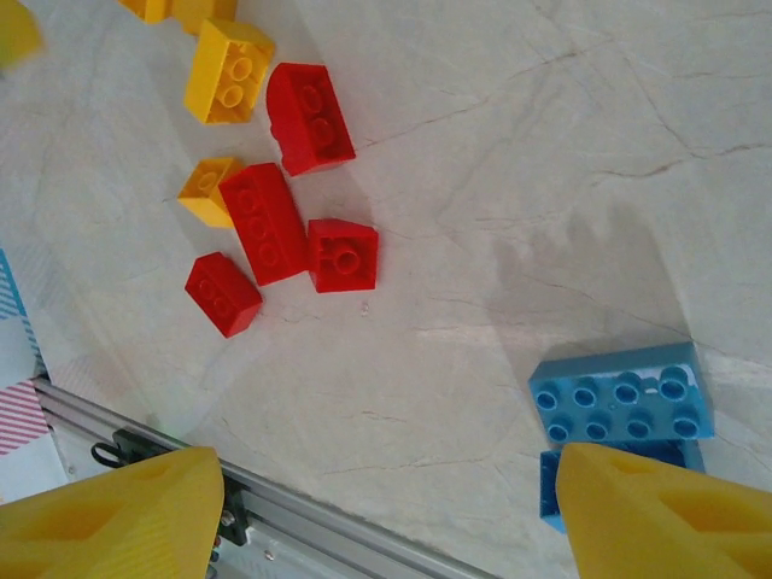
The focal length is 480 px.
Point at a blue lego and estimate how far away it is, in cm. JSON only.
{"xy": [644, 395], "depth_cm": 18.3}
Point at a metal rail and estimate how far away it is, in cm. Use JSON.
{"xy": [368, 549], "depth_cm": 34.4}
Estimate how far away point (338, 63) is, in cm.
23.0
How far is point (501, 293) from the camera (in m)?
0.22
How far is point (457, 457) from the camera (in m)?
0.27
